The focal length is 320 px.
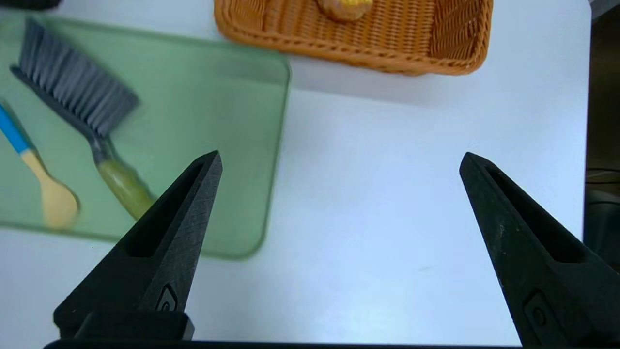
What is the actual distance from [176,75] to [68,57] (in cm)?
11.3

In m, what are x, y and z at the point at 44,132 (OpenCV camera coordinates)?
(-0.333, -0.055, 0.387)

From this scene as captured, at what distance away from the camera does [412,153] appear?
40.3 centimetres

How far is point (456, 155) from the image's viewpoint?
1.327ft

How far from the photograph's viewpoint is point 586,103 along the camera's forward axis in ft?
1.386

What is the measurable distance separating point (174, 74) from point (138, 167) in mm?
128

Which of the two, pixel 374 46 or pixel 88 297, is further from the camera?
pixel 374 46

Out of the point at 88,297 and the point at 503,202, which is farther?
the point at 503,202

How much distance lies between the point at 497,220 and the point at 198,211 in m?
0.091

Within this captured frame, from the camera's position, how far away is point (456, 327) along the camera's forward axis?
1.229ft

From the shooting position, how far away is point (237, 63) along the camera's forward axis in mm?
408

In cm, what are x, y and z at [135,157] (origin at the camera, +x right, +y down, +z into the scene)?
(-21.9, -2.3, 38.7)

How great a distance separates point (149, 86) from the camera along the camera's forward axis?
1.312 feet

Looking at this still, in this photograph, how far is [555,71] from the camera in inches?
16.80

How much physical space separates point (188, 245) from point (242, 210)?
0.301 metres

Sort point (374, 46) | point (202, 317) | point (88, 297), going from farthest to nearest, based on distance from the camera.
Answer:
point (374, 46) > point (202, 317) > point (88, 297)

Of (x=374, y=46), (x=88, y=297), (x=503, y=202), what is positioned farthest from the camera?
(x=374, y=46)

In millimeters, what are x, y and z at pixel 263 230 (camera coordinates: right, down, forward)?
(-59, 65, 382)

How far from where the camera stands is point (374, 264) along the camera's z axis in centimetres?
38.2

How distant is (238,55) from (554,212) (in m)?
0.456

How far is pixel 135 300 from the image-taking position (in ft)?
0.200

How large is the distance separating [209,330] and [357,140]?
0.290 m
